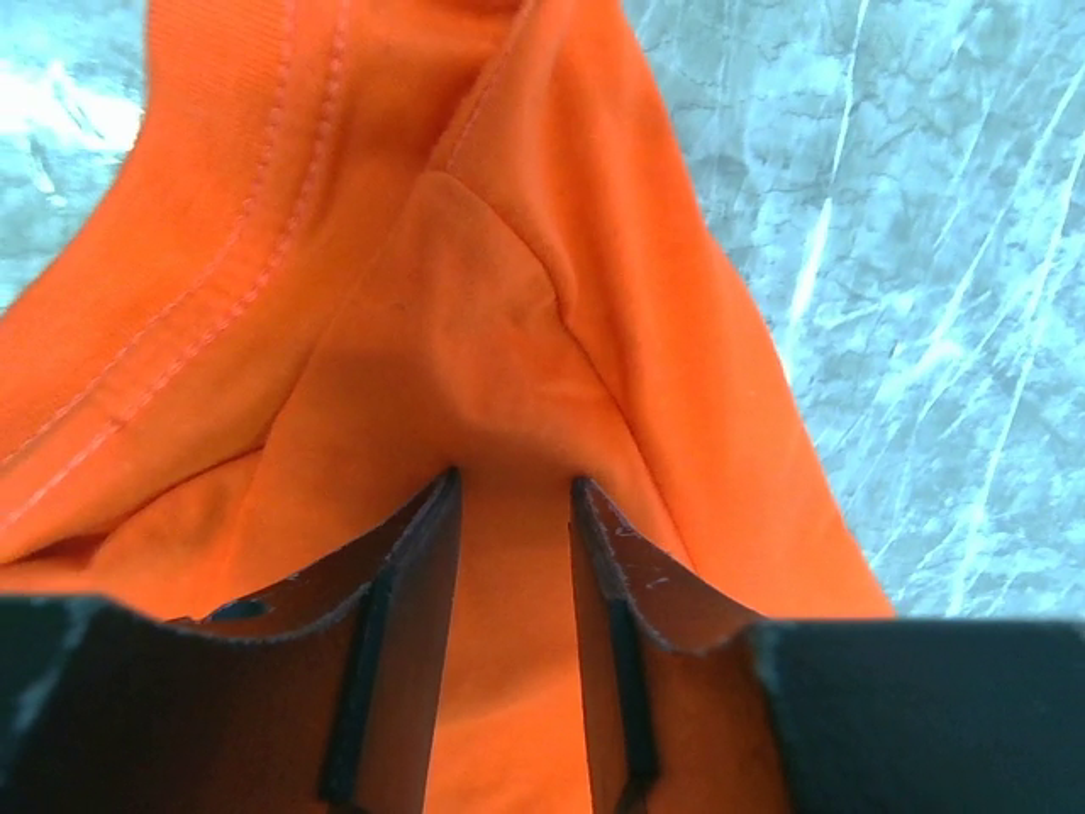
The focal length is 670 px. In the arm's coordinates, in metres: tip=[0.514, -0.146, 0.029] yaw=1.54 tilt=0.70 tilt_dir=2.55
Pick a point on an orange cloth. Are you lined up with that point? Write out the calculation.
Orange cloth: at (397, 245)
Spot straight below the gripper: (507, 483)
Gap right in the image ≈ -0.023 m
Gap up in the image ≈ 0.053 m
Image right, in the arm's axes = (cos(yaw), sin(yaw)) = (cos(1.54), sin(1.54)) = (0.031, 1.000)
Image up, in the arm's axes = (-sin(yaw), cos(yaw)) = (-1.000, 0.031)
Move = gap right × image right + gap up × image up = -0.023 × (0.031, 1.000) + 0.053 × (-1.000, 0.031) = (-0.054, -0.021) m
Target = tip + move = (0.514, -0.146) + (-0.054, -0.021) = (0.460, -0.167) m
Length of the move = √((-0.054)² + (-0.021)²) = 0.058 m
Lined up (within 0.02 m)? 0.058 ≥ 0.02, so no
